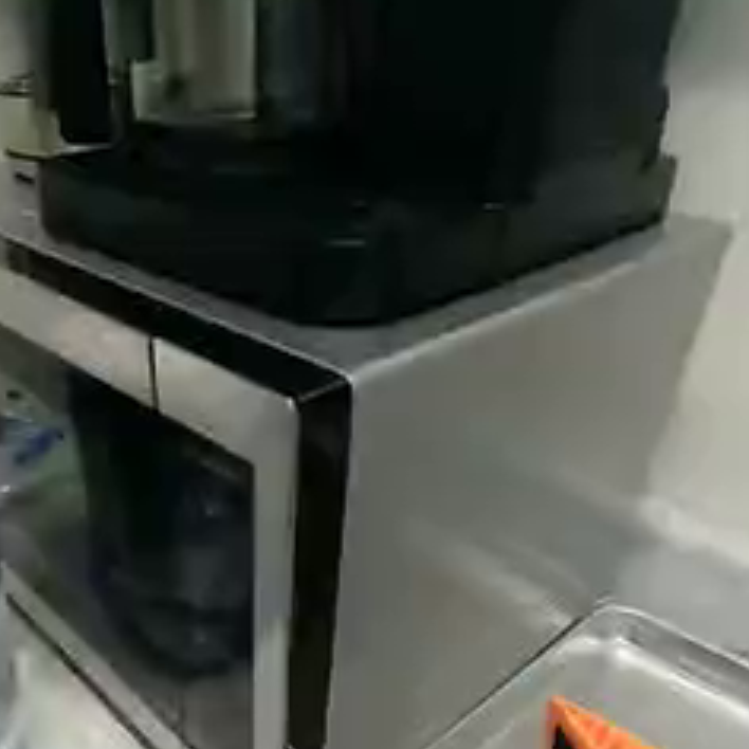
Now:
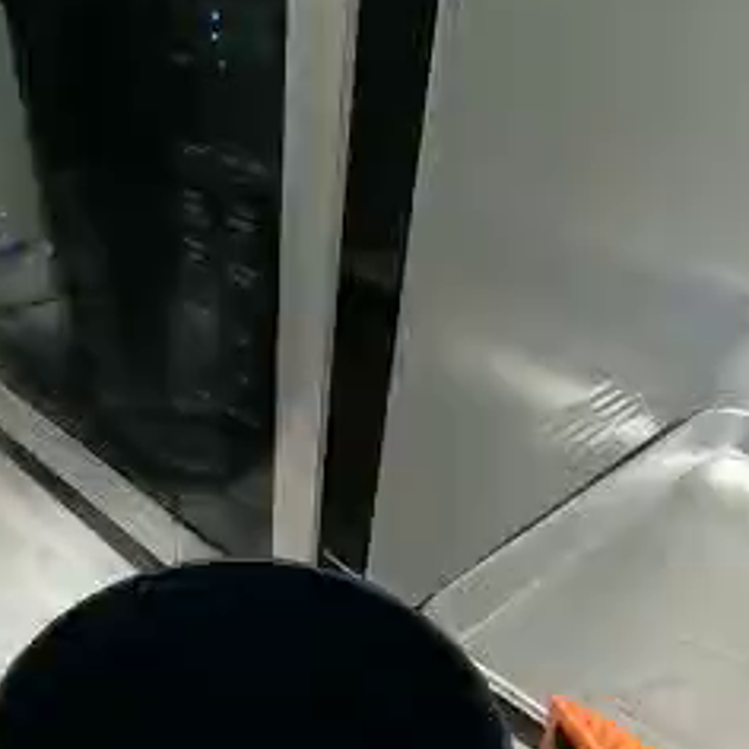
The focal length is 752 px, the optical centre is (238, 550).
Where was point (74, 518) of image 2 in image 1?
[102, 707]
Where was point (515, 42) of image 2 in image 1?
[397, 511]
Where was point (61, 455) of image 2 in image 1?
[90, 656]
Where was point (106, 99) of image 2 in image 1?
[140, 496]
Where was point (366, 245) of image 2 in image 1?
[307, 633]
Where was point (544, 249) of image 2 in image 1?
[435, 584]
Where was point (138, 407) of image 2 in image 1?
[157, 661]
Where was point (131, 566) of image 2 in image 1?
out of view
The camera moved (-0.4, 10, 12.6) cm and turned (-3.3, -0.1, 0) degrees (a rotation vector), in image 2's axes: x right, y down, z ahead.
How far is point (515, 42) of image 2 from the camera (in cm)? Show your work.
Same point in image 1: (397, 511)
Lens distortion: small
Without the rotation = (397, 511) rotated by (3.3, 0.1, 0) degrees = (399, 467)
Shift in y = 467 − 42 = 425 px
Pixels from centre = 467 − 550 = -83 px
Depth = (focal length × move down − pixels from centre × move ahead) / shift = (752 × 10 − (-83) × 12.6) / 425 = (7520 − (-1045.8)) / 425 = 8565.8 / 425 = 20.2 cm
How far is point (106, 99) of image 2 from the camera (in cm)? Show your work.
Same point in image 1: (140, 496)
Lens distortion: small
Without the rotation = (140, 496) rotated by (3.3, 0.1, 0) degrees = (141, 452)
Shift in y = 452 − 99 = 353 px
Pixels from centre = 452 − 550 = -98 px
Depth = (focal length × move down − pixels from centre × move ahead) / shift = (752 × 10 − (-98) × 12.6) / 353 = (7520 − (-1234.8)) / 353 = 8754.8 / 353 = 24.8 cm
